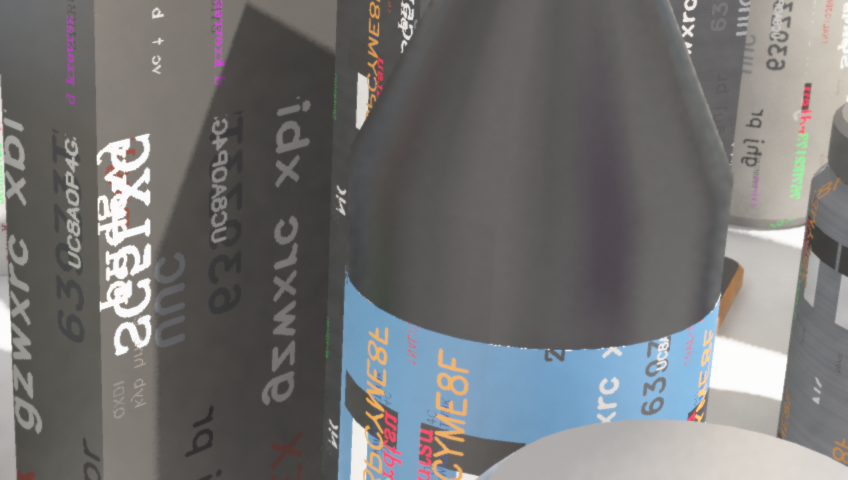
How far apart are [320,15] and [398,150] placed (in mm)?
157

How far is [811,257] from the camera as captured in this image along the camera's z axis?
1.497 feet

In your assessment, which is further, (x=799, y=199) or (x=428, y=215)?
(x=799, y=199)

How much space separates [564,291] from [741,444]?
3.7 centimetres

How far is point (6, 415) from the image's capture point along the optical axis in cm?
51.3

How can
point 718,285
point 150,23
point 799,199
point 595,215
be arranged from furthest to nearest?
1. point 799,199
2. point 150,23
3. point 718,285
4. point 595,215

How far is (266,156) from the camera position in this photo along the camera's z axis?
1.415ft

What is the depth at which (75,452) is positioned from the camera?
0.427 metres

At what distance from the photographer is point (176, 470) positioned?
1.441 ft

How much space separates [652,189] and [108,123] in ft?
0.521

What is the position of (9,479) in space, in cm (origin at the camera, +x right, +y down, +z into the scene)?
(-11.3, 6.5, 47.9)

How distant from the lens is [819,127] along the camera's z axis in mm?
673

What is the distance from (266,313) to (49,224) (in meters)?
0.064

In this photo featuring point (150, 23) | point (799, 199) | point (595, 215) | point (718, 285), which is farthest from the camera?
point (799, 199)

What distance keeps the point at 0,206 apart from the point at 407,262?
348mm

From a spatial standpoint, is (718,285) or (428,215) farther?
(718,285)

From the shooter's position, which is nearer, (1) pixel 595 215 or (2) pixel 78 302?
(1) pixel 595 215

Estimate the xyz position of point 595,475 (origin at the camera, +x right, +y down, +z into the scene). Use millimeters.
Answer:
(24, 33, 244)

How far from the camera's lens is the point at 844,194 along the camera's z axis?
0.444 metres

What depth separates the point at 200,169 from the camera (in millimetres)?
416

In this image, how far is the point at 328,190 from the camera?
45.1cm

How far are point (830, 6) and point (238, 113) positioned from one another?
1.019 feet

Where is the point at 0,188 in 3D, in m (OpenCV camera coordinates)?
(-0.143, -0.017, 0.596)
